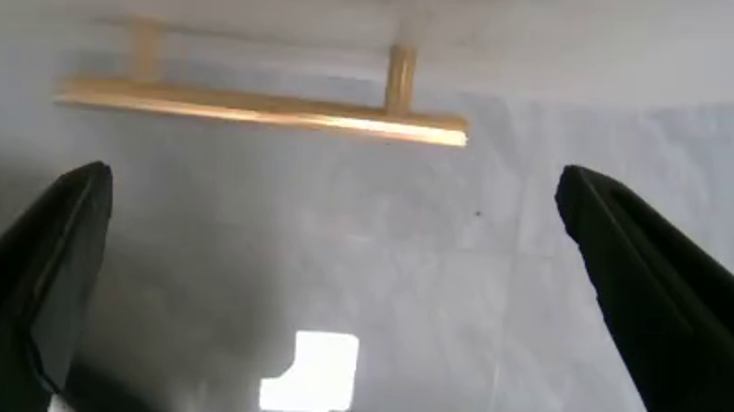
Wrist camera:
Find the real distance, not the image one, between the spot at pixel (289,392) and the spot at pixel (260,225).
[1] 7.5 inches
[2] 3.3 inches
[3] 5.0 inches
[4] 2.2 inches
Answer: 1
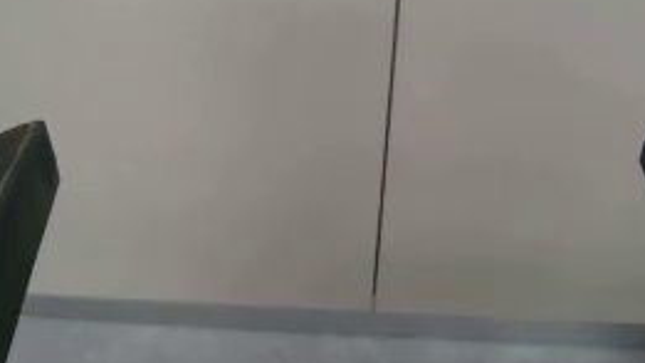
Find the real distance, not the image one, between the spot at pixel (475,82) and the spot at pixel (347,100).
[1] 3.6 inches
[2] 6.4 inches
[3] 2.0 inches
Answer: 1
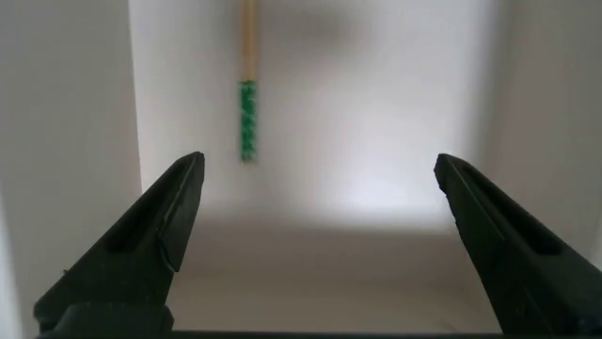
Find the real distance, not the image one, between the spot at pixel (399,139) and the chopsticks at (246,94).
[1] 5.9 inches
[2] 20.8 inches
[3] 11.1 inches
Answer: 1
